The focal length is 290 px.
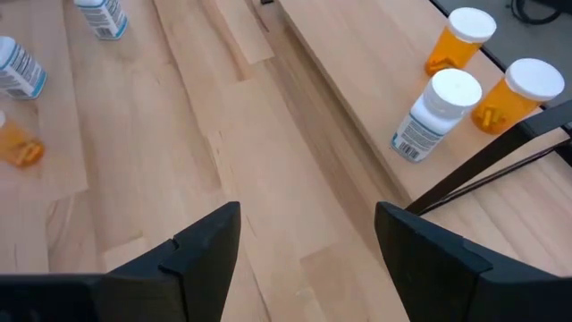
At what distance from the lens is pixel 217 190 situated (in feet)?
1.064

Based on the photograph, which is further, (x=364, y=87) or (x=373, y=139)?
(x=364, y=87)

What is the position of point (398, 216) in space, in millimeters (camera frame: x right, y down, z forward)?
(36, 17, 91)

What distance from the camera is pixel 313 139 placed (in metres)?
0.356

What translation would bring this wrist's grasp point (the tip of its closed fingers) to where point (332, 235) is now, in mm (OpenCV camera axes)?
(39, 59, 194)

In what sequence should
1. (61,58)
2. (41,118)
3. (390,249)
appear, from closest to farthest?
(390,249)
(41,118)
(61,58)

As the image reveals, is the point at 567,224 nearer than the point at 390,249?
No

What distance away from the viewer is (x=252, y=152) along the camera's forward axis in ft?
1.139

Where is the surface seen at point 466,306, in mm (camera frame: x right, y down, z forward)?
(39, 31, 61)

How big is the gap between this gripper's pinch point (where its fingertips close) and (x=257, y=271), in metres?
0.202

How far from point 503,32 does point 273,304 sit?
2.054 meters

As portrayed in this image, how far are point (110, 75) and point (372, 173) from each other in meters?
0.376

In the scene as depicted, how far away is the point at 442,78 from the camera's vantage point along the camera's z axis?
23.4 centimetres

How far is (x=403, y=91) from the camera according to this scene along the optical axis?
1.101ft

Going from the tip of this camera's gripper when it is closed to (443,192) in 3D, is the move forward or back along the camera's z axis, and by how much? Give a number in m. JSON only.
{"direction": "forward", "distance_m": 0.116}

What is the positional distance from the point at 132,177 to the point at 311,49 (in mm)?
265

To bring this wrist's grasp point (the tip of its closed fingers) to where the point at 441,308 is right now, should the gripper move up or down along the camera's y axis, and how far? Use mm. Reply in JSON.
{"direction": "down", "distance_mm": 17}

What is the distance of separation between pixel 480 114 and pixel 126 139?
40.7 centimetres

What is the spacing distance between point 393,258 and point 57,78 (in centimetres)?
48.8

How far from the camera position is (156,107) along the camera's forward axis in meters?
0.377

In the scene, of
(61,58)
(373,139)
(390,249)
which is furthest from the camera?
(61,58)

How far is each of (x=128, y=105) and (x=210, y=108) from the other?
0.109 metres

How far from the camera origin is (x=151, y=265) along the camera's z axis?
0.199ft

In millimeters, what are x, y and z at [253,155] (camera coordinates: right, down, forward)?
(-37, -8, 346)

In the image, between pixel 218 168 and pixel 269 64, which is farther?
pixel 269 64

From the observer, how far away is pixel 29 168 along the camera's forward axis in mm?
335

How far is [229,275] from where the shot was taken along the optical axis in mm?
91
